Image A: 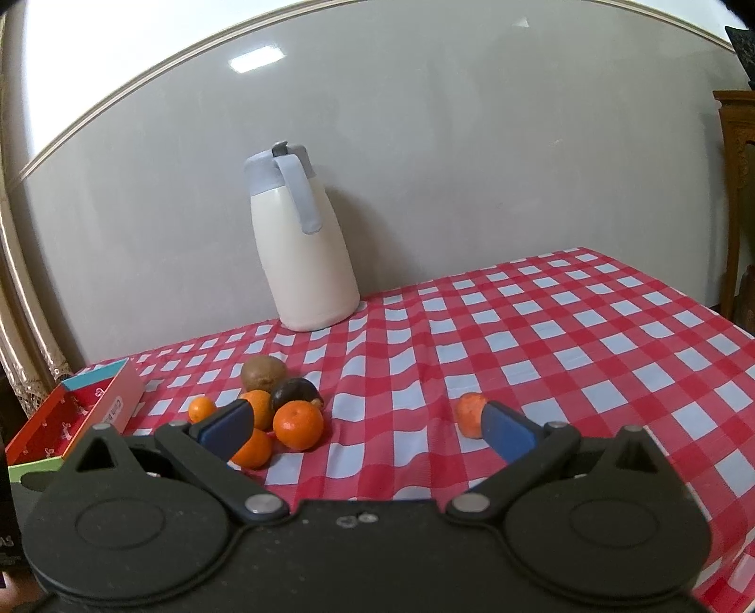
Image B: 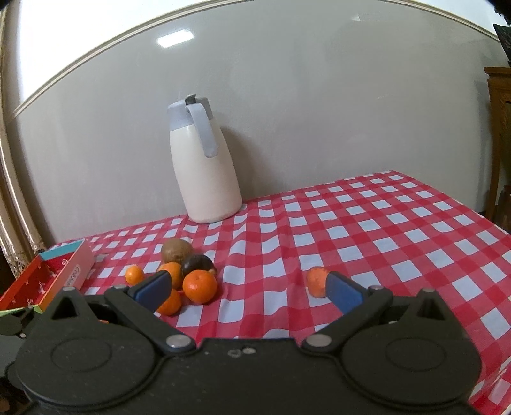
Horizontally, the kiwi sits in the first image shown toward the left.
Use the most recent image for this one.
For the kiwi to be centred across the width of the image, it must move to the right.
